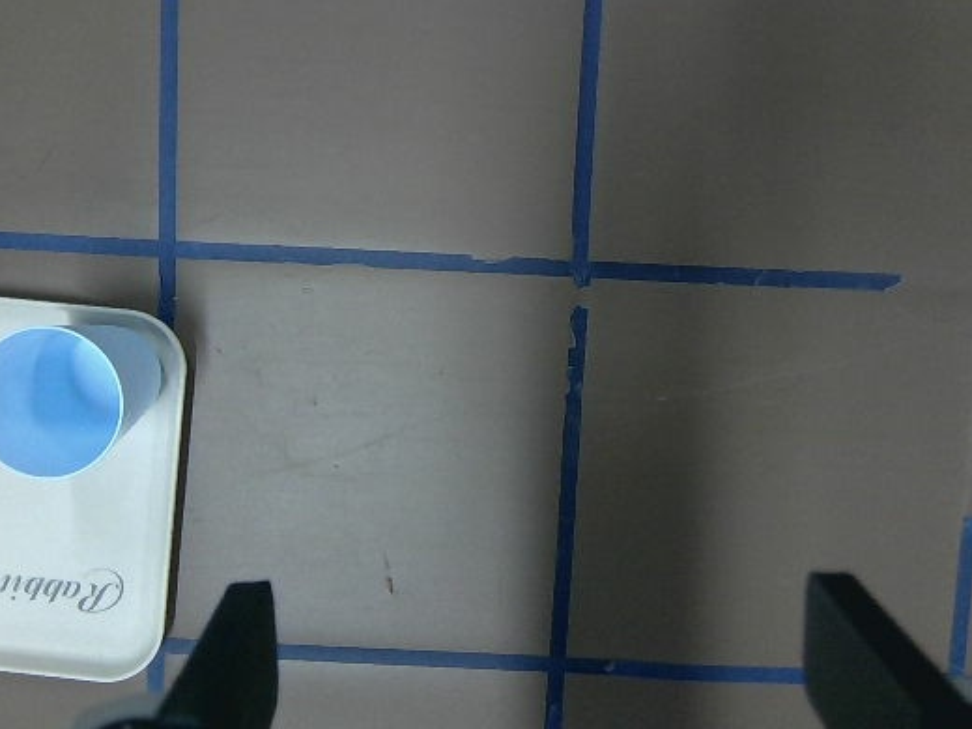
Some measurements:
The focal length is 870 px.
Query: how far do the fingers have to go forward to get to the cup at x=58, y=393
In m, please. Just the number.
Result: 0.323
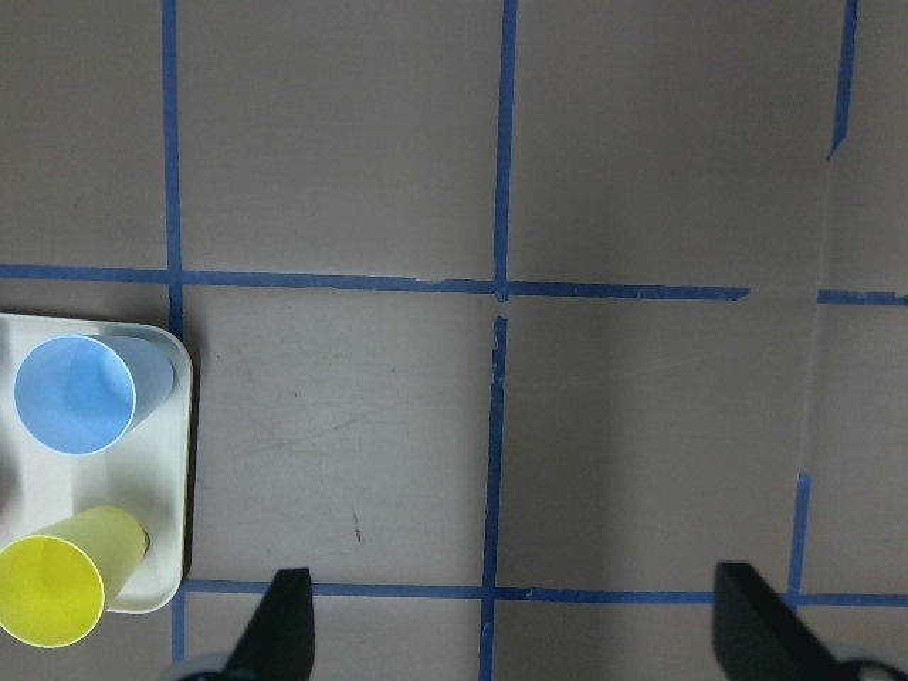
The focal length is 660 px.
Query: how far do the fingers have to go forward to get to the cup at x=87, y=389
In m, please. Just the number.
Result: 0.306
